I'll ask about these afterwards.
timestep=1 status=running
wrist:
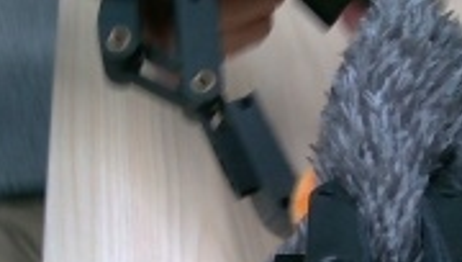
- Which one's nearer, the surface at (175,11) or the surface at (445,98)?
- The surface at (445,98) is nearer the lens.
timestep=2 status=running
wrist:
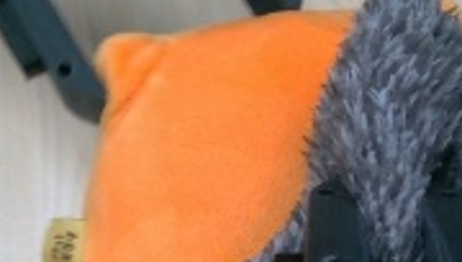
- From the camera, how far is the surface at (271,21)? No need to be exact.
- Estimated at 6 inches.
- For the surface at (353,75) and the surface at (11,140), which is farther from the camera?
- Looks like the surface at (11,140).
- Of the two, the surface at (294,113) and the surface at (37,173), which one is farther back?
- The surface at (37,173) lies farther out.
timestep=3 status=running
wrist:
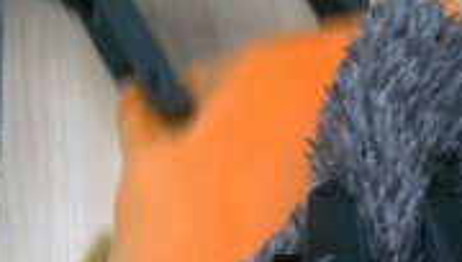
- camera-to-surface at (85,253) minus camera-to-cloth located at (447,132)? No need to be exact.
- Roughly 6 inches farther from the camera.
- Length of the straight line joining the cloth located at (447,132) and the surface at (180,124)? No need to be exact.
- 3 inches
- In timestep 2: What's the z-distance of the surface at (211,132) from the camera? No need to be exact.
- It's roughly 5 inches from the lens.
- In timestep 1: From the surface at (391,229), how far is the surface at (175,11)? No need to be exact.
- Close to 4 inches.
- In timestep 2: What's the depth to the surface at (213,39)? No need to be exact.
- I'd estimate 6 inches.
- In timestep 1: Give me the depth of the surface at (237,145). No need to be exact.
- Depth: 6 inches.
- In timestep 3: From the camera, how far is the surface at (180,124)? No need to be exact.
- That's 6 inches.
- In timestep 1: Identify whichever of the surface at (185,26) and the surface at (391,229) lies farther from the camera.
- I think the surface at (185,26).
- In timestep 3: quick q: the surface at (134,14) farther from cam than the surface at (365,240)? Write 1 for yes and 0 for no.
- 1
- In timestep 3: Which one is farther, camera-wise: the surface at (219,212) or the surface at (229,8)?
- The surface at (229,8).
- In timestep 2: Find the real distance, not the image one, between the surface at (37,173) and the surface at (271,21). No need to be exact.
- About 6 inches, straight-line.
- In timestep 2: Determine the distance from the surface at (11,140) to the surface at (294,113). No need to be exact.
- Around 7 inches, point to point.
